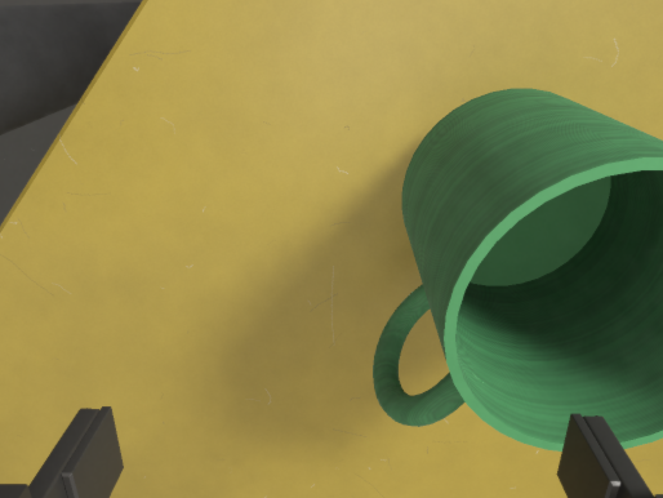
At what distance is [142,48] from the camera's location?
201mm

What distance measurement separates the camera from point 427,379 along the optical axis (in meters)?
0.268

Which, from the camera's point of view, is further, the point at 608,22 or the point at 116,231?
the point at 116,231

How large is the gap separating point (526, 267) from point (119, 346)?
0.196m

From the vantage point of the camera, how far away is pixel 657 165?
0.119 meters

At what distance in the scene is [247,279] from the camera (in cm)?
24.3

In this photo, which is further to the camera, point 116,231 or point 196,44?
point 116,231

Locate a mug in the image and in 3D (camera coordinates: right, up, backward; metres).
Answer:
(570, 275), at (0.102, -0.011, -0.226)

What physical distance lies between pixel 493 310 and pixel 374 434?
106 millimetres

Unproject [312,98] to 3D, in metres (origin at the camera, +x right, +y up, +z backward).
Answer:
(-0.007, 0.059, -0.208)

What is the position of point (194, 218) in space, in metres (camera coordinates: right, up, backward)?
(-0.060, 0.013, -0.231)

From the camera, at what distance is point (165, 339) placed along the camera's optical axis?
258mm

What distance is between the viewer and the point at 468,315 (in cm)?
20.8

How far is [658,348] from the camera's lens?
17.2 centimetres

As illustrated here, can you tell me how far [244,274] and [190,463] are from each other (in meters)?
0.124

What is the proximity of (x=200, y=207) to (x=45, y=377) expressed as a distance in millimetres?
126

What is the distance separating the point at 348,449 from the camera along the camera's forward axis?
288 millimetres
